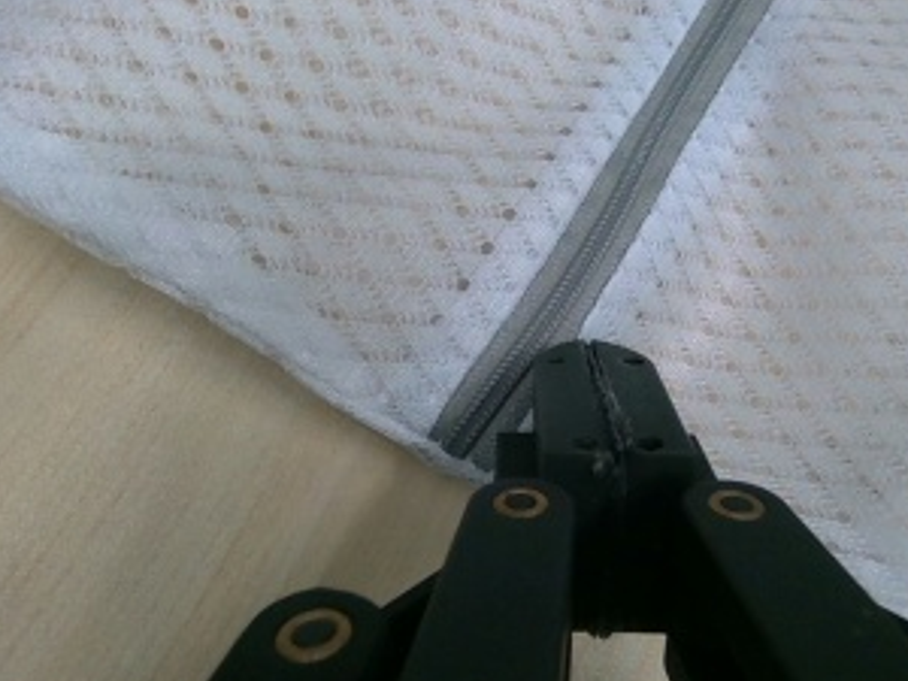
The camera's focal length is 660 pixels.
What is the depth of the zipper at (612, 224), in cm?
12.6
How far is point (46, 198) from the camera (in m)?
0.107
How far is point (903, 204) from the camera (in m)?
0.138
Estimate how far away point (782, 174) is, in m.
0.134
